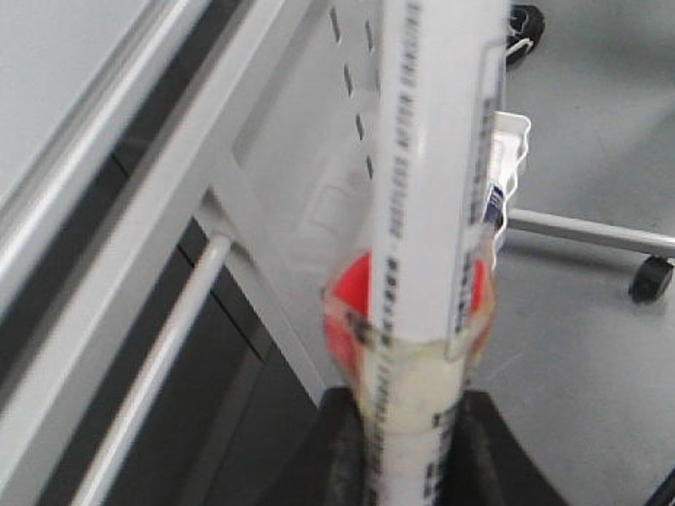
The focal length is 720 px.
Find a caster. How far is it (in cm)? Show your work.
Position in the image: (652, 279)
Endpoints: (640, 303), (662, 258)
Size in pixels = √((662 − 640)² + (303 − 258)²) = 50 px
Actual size ≈ 7.8 cm
Depth = focal length × actual size ÷ size in pixels = 720 × 7.8 ÷ 50 = 112.3 cm
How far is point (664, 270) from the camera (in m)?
1.042
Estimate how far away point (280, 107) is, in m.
0.355
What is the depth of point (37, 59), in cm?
20.5
